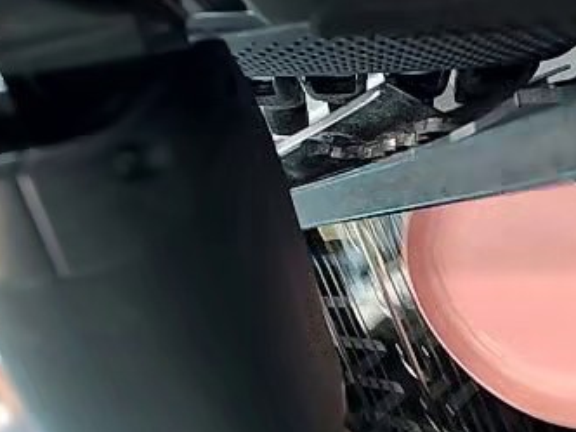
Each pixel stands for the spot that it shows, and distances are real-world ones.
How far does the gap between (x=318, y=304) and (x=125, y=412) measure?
2.8 centimetres

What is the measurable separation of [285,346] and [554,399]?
35.8 cm

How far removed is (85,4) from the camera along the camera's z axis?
2.14 inches

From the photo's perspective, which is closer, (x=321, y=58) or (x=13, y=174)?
(x=13, y=174)

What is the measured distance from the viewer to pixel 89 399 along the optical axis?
0.056 metres

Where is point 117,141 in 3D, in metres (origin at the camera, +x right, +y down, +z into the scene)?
(-0.015, -0.007, 0.050)

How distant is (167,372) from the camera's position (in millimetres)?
55

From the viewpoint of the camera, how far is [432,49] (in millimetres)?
82

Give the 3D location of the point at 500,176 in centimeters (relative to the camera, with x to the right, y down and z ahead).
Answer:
(6.5, -1.3, 15.3)

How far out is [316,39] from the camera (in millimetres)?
69

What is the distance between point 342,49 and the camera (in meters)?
0.078

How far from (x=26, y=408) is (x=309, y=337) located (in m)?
0.031

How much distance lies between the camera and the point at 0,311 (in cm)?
5.4

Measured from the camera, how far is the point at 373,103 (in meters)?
0.130

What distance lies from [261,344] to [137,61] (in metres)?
0.032

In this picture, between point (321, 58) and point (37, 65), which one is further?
point (321, 58)

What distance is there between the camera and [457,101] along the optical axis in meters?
0.133

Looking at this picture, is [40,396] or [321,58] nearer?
[40,396]

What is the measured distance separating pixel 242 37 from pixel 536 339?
355 mm

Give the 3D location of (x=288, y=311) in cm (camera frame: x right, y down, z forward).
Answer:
(0.0, 1.1, 6.4)
